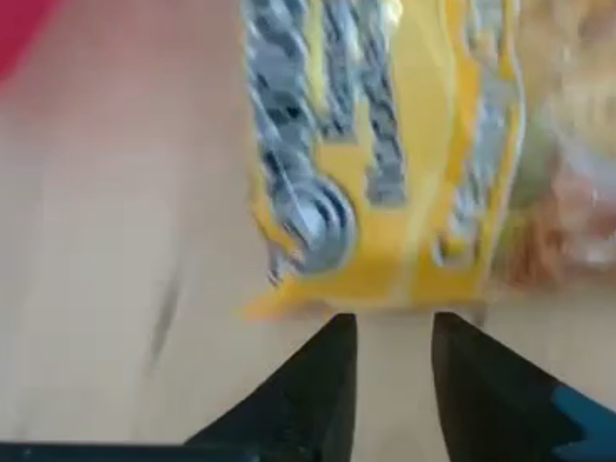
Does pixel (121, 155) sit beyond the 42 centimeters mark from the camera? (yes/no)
No.
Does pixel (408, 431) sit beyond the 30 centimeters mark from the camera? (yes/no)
No.
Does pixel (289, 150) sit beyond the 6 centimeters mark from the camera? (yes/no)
Yes.
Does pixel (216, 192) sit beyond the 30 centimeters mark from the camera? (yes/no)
No.
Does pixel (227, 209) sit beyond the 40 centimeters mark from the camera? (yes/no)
No.
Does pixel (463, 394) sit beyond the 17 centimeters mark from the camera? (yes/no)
No.
